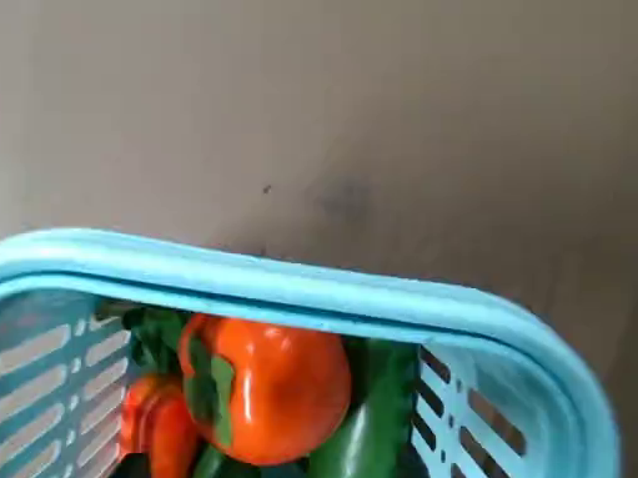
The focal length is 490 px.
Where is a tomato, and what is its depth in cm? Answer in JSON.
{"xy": [282, 398], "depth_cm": 19.7}
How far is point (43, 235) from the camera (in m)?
0.12
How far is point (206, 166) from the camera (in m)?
0.26
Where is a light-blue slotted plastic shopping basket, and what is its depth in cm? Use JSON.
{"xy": [14, 377], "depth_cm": 16.0}
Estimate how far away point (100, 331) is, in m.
0.22
